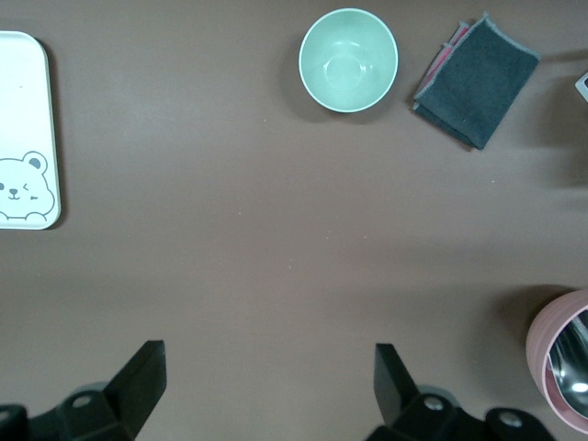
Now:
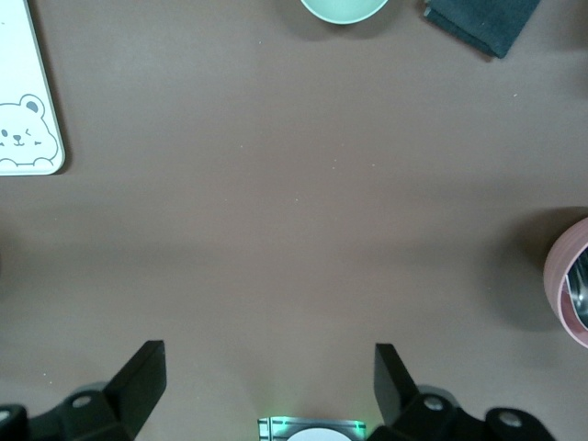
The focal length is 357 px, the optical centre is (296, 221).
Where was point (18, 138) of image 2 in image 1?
[15, 192]
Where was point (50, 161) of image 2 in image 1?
[44, 216]
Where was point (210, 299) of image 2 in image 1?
[194, 365]
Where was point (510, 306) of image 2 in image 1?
[495, 381]
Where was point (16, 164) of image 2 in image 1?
[7, 218]
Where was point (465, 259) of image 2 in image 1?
[451, 332]
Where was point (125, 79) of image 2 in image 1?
[132, 144]
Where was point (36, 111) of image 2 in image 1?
[38, 167]
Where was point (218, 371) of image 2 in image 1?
out of view
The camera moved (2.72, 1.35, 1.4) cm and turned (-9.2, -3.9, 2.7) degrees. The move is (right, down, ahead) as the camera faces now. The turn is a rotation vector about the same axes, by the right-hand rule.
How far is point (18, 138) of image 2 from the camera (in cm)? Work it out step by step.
In image 1: (15, 192)
Lens distortion: small
With the camera's turn undone = (15, 192) rotated by (9.2, 3.9, -2.7) degrees = (44, 149)
Parallax in x = 44 − 18 = 26 px
Pixels from centre = 44 − 296 = -252 px
Depth = (focal length × move right − pixels from centre × move ahead) / parallax = (357 × 2.72 − (-252) × 1.4) / 26 = (971.04 − (-352.8)) / 26 = 1323.84 / 26 = 50.9 cm
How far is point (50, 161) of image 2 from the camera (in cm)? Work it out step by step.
In image 1: (44, 216)
Lens distortion: small
With the camera's turn undone = (44, 216) rotated by (9.2, 3.9, -2.7) degrees = (75, 171)
Parallax in x = 75 − 50 = 25 px
Pixels from centre = 75 − 296 = -221 px
Depth = (focal length × move right − pixels from centre × move ahead) / parallax = (357 × 2.72 − (-221) × 1.4) / 25 = (971.04 − (-309.4)) / 25 = 1280.44 / 25 = 51.2 cm
